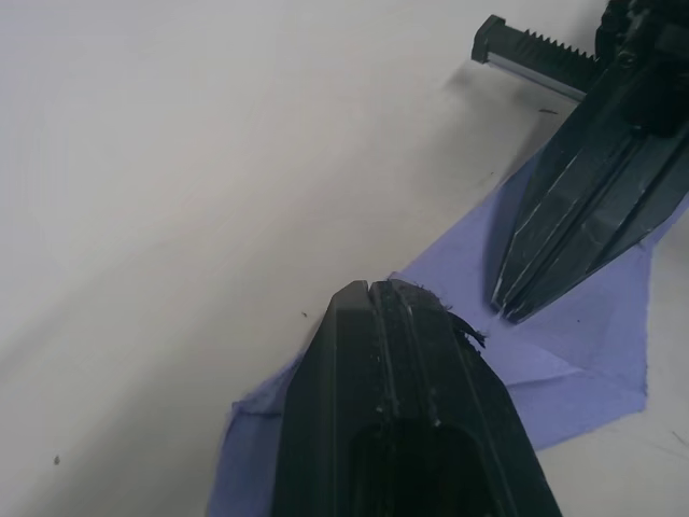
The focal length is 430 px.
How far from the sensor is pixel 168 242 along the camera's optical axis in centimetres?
10.7

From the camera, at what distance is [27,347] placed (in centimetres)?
9.3

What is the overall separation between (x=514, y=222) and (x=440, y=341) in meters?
0.05

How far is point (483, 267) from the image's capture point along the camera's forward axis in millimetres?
100

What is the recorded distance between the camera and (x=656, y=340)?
97 millimetres

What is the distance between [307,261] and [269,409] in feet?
0.12

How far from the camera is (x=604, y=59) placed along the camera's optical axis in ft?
0.36

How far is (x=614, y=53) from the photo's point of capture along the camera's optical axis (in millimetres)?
105

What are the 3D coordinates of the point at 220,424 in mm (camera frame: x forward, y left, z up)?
(82, 24, -33)

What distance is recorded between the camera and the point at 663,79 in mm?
90

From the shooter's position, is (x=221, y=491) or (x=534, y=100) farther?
(x=534, y=100)

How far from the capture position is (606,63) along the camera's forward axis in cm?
10.9

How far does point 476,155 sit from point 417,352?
0.08 metres

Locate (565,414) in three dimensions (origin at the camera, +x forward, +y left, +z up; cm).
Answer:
(9.0, -4.7, -3.4)

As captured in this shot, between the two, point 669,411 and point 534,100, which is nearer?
point 669,411

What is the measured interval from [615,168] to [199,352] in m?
0.10

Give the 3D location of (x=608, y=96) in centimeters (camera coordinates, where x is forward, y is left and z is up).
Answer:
(9.4, -5.9, 3.6)

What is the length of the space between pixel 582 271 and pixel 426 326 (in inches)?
1.70

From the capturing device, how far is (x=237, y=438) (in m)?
0.08
